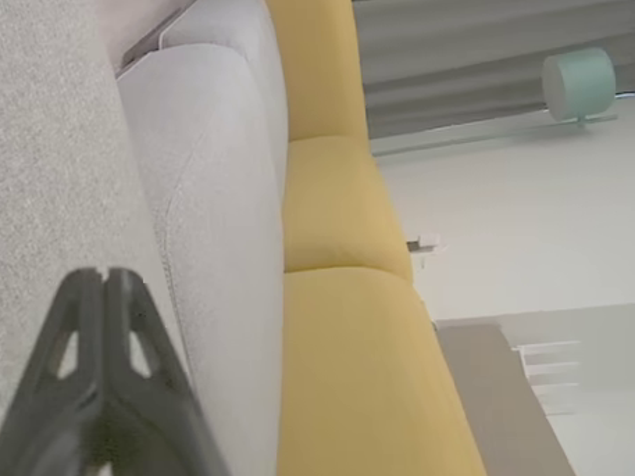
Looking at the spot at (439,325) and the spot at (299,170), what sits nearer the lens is the spot at (439,325).
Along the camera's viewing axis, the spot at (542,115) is 3.84m out.
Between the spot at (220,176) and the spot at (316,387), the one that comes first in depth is the spot at (220,176).
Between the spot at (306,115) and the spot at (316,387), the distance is 1.72m.
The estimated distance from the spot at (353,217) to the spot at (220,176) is 1.20m.
